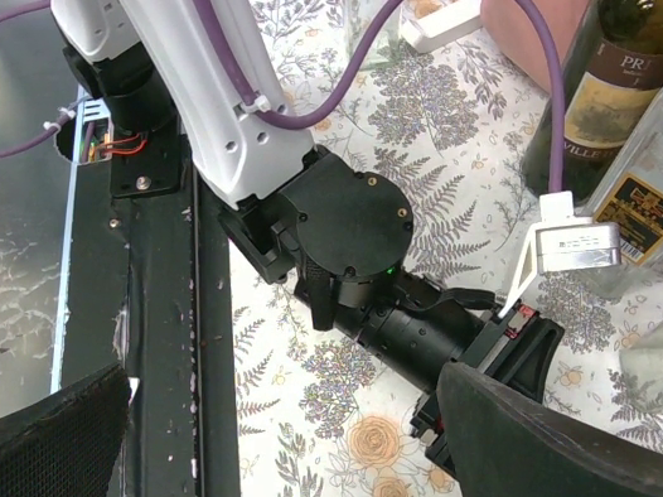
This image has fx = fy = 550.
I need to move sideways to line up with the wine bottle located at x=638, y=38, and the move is 0.214 metres right.
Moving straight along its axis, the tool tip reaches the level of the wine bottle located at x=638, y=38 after 0.257 metres.
